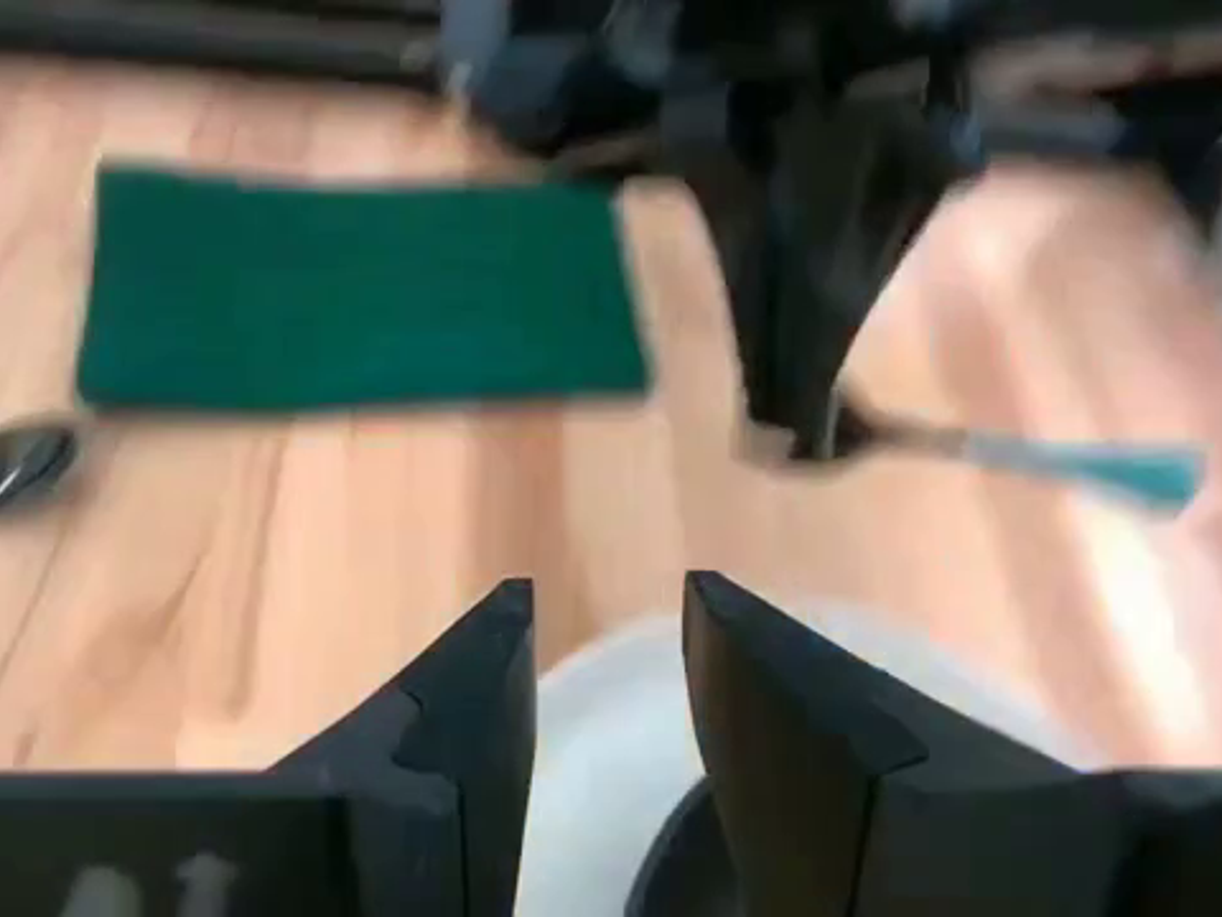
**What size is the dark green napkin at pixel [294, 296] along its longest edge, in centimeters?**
22.3 cm

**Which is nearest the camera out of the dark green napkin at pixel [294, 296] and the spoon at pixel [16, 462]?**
the spoon

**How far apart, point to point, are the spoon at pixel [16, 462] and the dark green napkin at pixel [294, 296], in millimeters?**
121 mm

